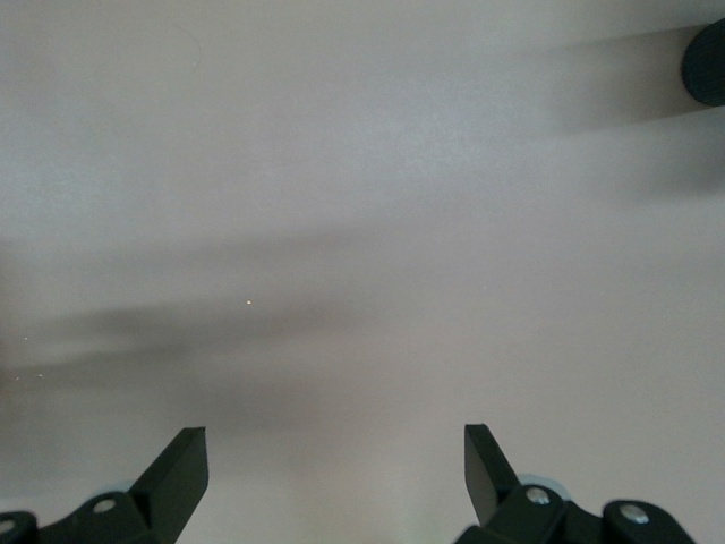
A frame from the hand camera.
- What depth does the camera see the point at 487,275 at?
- 57.5 centimeters or so.
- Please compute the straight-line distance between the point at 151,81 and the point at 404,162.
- That's roughly 32.5 centimeters.
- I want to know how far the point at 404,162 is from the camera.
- Approximately 54.6 centimeters.
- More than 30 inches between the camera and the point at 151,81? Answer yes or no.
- no
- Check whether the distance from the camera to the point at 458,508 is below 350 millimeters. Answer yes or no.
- no
